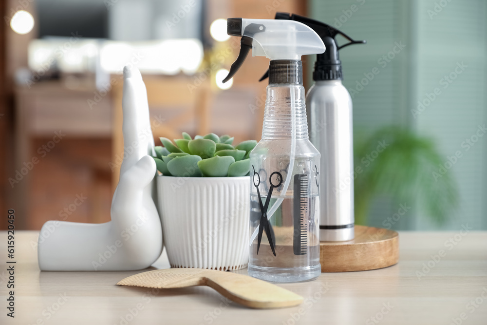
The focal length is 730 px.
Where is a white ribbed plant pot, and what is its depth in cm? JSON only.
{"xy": [205, 221], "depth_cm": 69.9}
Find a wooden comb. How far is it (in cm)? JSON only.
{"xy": [219, 283], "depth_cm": 61.1}
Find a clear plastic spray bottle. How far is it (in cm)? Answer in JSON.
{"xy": [282, 154], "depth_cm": 66.6}
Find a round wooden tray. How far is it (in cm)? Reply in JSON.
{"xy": [361, 251], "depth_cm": 71.3}
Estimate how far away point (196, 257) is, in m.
0.71
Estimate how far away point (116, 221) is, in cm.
70.0
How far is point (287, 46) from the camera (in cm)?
66.6
